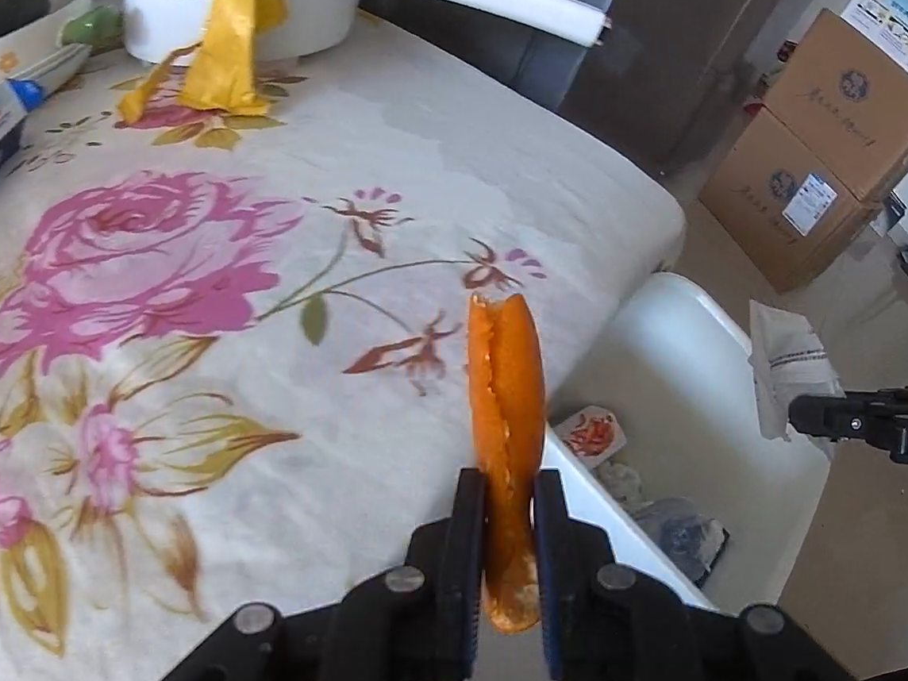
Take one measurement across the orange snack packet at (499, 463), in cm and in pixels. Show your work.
True span ≈ 1.5 cm
Endpoints: (478, 464), (539, 462)
Span in the image = √((539 - 478)² + (464 - 462)²) = 61 px
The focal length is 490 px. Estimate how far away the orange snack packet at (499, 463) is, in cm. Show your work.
Distance = focal length × true span / span in the image = 490 × 1.5 / 61 = 12.0 cm
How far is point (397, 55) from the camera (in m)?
0.37
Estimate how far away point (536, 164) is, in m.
0.32
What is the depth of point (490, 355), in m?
0.13
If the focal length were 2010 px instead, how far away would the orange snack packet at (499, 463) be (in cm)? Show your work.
Distance = focal length × true span / span in the image = 2010 × 1.5 / 61 = 49.4 cm
